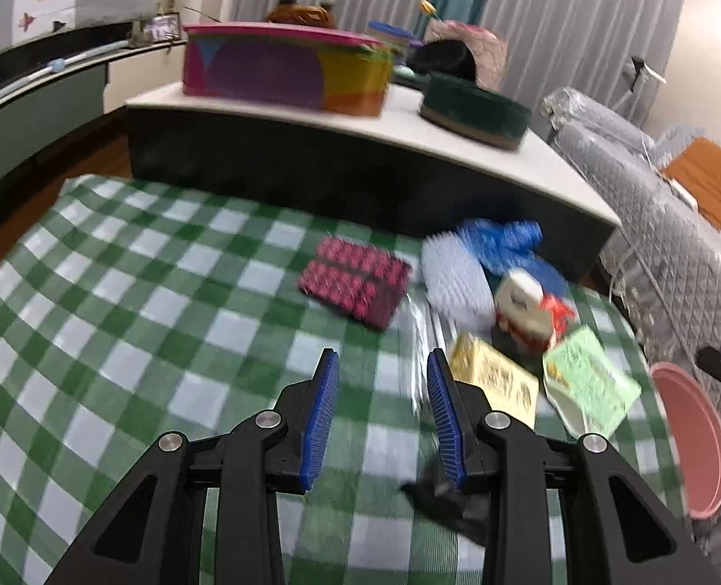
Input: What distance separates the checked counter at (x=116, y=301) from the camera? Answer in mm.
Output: 207 mm
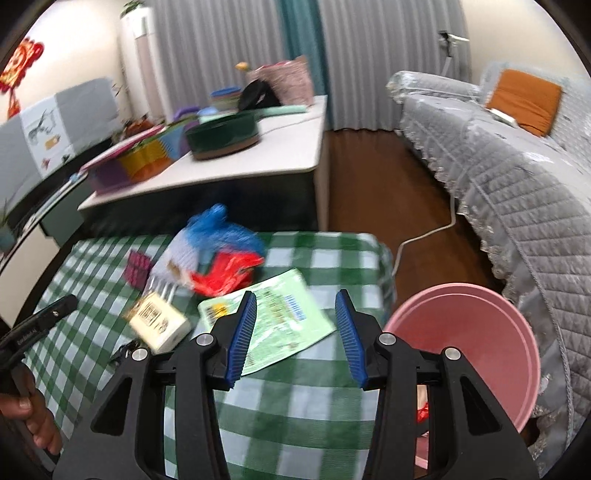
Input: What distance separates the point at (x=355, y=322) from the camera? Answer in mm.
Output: 91 mm
